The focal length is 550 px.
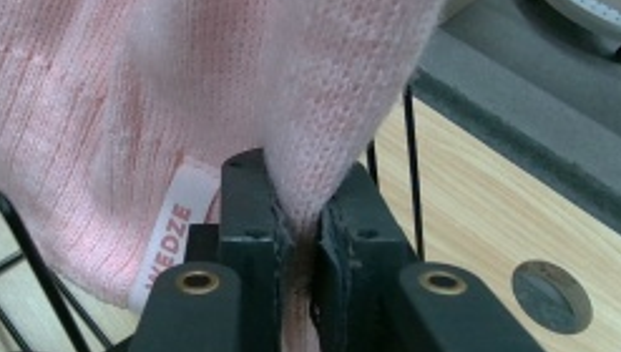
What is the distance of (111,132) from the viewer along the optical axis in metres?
0.12

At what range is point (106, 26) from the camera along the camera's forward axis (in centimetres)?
11.6

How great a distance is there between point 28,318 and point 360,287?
0.25 meters

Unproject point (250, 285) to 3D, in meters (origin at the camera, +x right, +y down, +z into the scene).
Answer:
(-0.009, 0.016, 0.078)

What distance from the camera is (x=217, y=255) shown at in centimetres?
8.5

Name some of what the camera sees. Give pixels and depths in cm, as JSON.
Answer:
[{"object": "pink fabric", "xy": [340, 49], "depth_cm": 7.6}, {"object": "small white label", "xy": [167, 237], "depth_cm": 13.6}]

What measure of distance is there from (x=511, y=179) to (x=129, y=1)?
35.7 cm

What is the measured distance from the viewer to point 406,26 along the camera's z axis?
7.3 cm

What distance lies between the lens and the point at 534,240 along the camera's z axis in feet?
1.26

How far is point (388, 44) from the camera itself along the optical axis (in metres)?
0.07

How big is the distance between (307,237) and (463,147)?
353mm

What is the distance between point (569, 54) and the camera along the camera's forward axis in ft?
5.36

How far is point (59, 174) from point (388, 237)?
9.7cm

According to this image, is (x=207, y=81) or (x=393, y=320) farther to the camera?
(x=207, y=81)

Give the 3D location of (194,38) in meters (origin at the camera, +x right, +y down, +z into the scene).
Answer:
(-0.020, -0.024, 0.094)

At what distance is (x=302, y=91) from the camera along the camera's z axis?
8.3cm

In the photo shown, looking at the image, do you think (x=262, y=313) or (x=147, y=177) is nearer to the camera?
(x=262, y=313)
